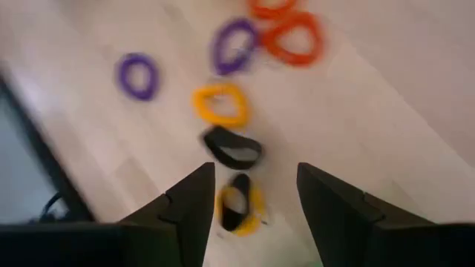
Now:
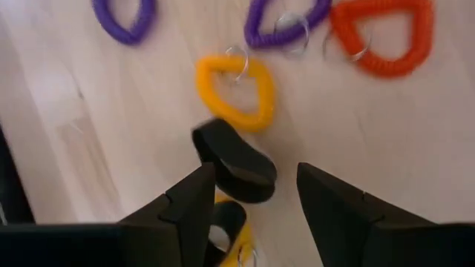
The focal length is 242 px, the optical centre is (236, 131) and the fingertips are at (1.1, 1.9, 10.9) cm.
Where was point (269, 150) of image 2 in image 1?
[255, 135]
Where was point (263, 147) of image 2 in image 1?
[250, 135]
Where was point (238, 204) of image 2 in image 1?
[245, 176]
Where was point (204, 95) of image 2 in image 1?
[202, 113]
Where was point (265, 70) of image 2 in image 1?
[235, 86]
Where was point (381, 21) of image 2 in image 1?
[291, 34]
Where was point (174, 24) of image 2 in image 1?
[170, 78]
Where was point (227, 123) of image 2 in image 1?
[221, 126]
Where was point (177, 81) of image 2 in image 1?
[183, 112]
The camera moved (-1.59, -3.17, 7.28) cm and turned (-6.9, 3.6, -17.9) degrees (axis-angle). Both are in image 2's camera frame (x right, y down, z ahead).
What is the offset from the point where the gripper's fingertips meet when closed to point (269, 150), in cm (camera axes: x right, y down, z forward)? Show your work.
In image 1: (255, 135)
Lens distortion: small
With the camera's turn undone = (255, 135) rotated by (6.9, -3.6, 17.9) degrees = (242, 110)
Shift in y = 110 - 150 = -40 px
Pixels from centre = 110 - 131 = -21 px
Depth = (focal length × move down - pixels from centre × move ahead) / shift = (242 × (-3.17) - (-21) × 7.28) / (-40) = (-767.14 - (-152.88)) / (-40) = -614.26 / (-40) = 15.4 cm
Right of the camera = (x - centre x) × depth / focal length = (269 - 236) × 15.4 / 242 = 2.1 cm
Down from the camera = (y - centre y) × depth / focal length = (150 - 131) × 15.4 / 242 = 1.2 cm
Offset = (right, down, depth) - fingertips = (2.1, 1.2, 15.4) - (1.1, 1.9, 10.9) = (1.0, -0.7, 4.5) cm
Would closing now pinch that exact spot? no
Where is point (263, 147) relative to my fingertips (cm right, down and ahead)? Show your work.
In image 1: (250, 135)
Lens distortion: small
With the camera's turn undone = (250, 135) rotated by (6.9, -3.6, 17.9) degrees = (238, 108)
Shift in y = 108 - 147 = -39 px
Pixels from centre = 108 - 131 = -23 px
Depth = (focal length × move down - pixels from centre × move ahead) / shift = (242 × (-3.17) - (-23) × 7.28) / (-39) = (-767.14 - (-167.44)) / (-39) = -599.7 / (-39) = 15.4 cm
Right of the camera = (x - centre x) × depth / focal length = (263 - 236) × 15.4 / 242 = 1.7 cm
Down from the camera = (y - centre y) × depth / focal length = (147 - 131) × 15.4 / 242 = 1.0 cm
Offset = (right, down, depth) - fingertips = (1.7, 1.0, 15.4) - (1.1, 1.9, 10.9) = (0.6, -0.9, 4.5) cm
Would closing now pinch that exact spot? no
